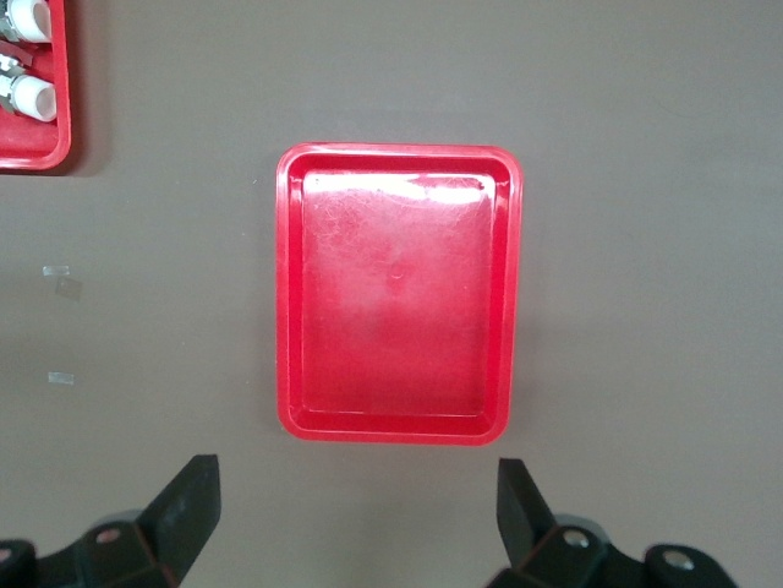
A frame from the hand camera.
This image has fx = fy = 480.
Prompt: How far in front of the tool tip does the plain red tray near (399, 308) sit along the gripper's pointing direction, ignoring sideways offset? Use inches. Answer in JSON.
Response: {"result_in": 15.3}

Prompt: gripper has to go right for the plain red tray near (399, 308)? Answer in JSON.
Response: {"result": true}

